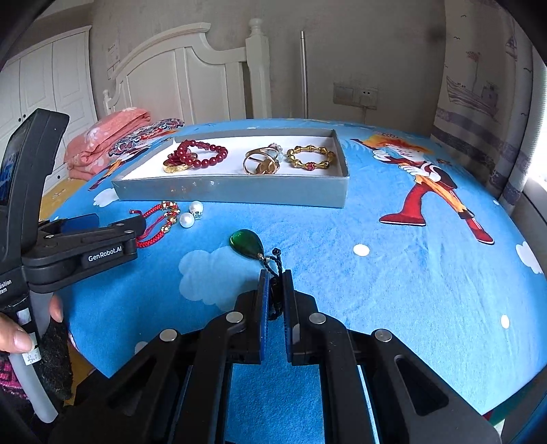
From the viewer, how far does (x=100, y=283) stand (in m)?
0.131

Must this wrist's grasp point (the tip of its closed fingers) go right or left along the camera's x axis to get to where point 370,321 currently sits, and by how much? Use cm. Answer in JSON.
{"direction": "right", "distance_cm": 5.5}

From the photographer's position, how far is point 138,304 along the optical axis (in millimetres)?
120

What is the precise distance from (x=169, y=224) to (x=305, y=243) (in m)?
0.127

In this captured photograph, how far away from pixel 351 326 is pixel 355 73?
83.8cm

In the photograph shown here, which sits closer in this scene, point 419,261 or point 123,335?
point 123,335

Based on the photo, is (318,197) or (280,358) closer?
(280,358)

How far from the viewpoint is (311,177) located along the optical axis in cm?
17.3

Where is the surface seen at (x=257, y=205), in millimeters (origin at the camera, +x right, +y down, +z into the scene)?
(-17, -20, 201)

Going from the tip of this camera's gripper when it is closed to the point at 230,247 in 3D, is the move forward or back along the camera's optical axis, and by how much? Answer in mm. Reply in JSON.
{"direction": "forward", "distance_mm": 31}

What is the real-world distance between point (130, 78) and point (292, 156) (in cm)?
150.3

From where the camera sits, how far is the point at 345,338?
6.2 centimetres

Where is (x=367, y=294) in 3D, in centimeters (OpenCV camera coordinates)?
(5.9, 4.4, 12.0)

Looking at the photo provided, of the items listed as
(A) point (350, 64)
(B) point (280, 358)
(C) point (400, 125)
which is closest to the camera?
(B) point (280, 358)

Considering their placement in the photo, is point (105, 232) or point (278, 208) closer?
point (105, 232)

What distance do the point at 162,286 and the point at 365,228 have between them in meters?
0.167

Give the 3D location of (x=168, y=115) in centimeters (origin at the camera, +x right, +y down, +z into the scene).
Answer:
(-61.7, -64.1, 98.8)

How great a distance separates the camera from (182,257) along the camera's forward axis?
6.08 inches

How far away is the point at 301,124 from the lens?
1.465 feet

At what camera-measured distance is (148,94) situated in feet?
3.081

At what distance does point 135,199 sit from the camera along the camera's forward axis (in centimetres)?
22.9

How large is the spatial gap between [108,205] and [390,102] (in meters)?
0.887

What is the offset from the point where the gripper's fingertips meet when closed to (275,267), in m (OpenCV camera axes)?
(-0.001, -0.008, 0.012)

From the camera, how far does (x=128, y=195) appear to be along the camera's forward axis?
0.739 ft

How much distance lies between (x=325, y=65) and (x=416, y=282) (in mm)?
827

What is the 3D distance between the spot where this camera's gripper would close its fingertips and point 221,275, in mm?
40

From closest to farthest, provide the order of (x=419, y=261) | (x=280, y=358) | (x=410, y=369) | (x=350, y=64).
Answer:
(x=410, y=369), (x=280, y=358), (x=419, y=261), (x=350, y=64)
